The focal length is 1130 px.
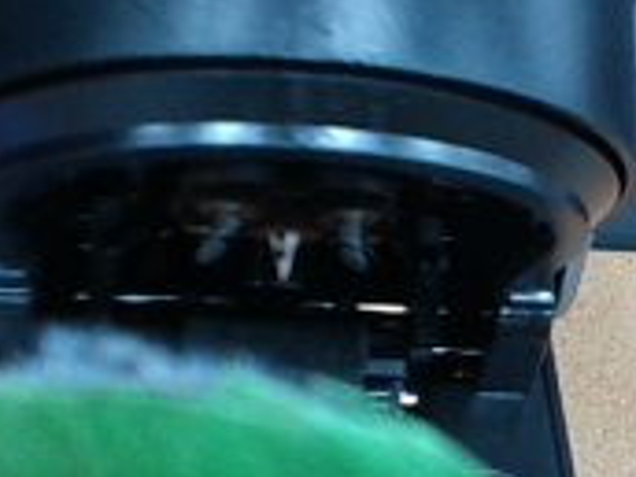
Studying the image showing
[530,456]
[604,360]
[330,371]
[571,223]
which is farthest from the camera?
[604,360]

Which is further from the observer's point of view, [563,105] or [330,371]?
[330,371]

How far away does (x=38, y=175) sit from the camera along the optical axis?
0.15m

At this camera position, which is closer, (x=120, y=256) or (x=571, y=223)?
(x=571, y=223)

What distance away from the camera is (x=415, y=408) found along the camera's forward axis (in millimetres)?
222

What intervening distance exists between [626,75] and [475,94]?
0.03 meters

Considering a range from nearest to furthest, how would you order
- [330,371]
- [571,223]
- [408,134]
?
[408,134]
[571,223]
[330,371]

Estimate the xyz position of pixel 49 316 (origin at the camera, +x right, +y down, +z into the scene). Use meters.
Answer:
(-0.049, 0.014, 0.214)

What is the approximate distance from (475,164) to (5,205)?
2.60 inches

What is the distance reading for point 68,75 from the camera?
0.14 m

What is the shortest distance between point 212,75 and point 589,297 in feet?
1.64

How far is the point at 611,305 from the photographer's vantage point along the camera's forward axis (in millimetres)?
599

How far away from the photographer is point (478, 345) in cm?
22.2

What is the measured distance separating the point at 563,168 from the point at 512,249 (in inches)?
1.73

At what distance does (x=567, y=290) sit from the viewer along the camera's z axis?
21.9cm

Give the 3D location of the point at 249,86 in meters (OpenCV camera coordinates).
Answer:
(-0.008, -0.017, 0.130)

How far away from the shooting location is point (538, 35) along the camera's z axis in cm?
14.0

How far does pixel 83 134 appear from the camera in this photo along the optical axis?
137 millimetres

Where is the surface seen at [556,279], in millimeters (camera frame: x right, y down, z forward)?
(45, 8, 213)

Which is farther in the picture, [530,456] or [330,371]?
[530,456]

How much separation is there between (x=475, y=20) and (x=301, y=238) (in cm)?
5.5

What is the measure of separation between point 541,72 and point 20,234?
0.280ft

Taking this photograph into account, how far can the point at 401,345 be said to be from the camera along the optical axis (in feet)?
0.72
